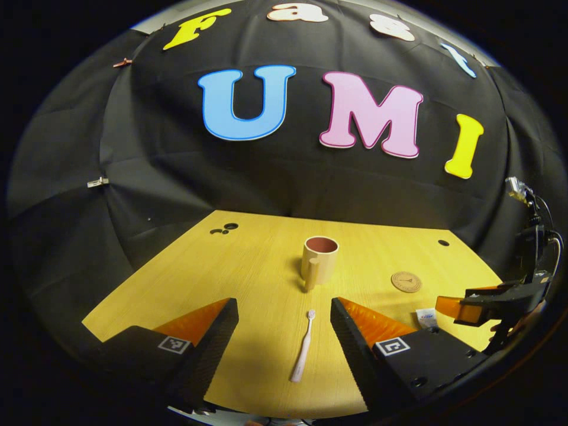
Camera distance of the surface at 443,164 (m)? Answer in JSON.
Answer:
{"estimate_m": 0.503}
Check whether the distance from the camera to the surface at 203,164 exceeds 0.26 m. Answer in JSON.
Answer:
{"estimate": true}
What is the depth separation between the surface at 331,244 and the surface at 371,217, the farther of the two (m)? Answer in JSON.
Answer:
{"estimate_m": 0.250}
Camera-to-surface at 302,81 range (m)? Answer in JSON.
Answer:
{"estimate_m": 0.450}
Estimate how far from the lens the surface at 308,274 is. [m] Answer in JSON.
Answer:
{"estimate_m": 0.356}
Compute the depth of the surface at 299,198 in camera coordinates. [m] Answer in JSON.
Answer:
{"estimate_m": 0.681}
